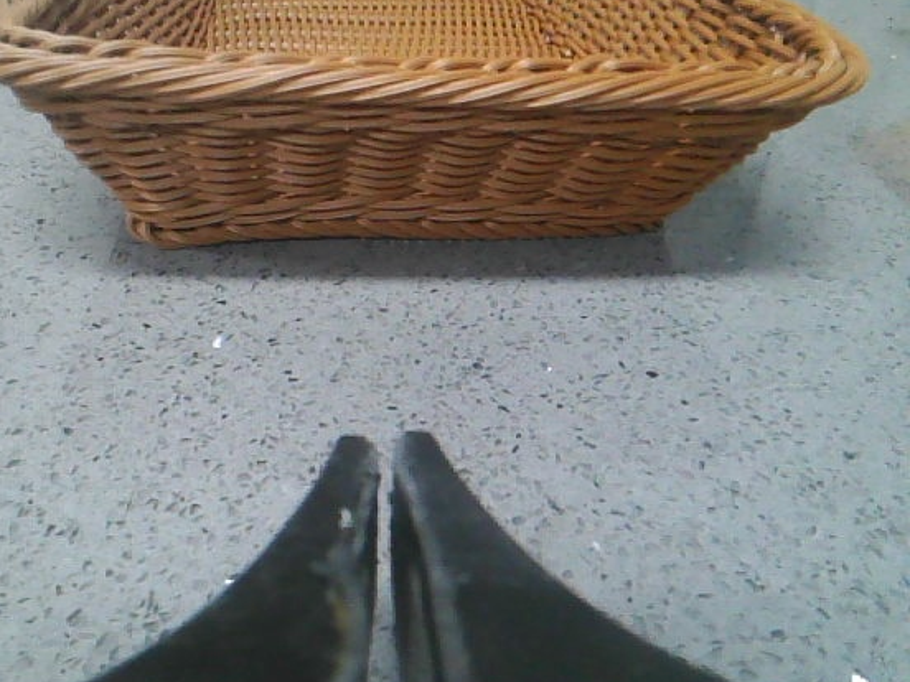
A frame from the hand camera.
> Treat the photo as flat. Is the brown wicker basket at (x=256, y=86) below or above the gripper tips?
above
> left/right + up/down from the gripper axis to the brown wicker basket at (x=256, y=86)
left by 28 millimetres, then up by 52 millimetres
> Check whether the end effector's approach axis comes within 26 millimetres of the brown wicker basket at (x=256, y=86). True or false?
false
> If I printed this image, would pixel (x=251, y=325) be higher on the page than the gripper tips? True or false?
true
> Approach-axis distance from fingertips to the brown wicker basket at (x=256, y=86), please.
102 millimetres
